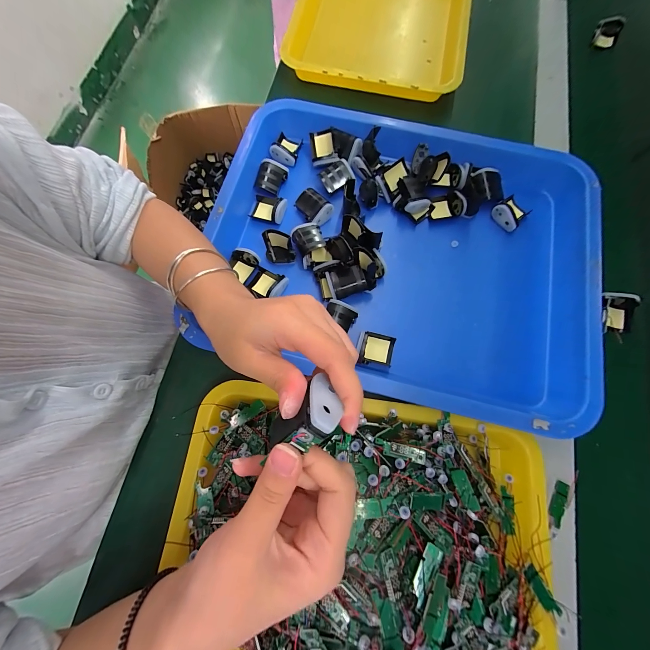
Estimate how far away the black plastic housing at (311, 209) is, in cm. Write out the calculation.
Edges: (299, 195), (328, 220)
Physical size ≈ 4.8 cm
Size in the image = √((328 - 299)² + (220 - 195)²) = 38 px
Focal length ≈ 270 px
Depth = focal length × physical size / size in the image = 270 × 4.8 / 38 = 34.1 cm
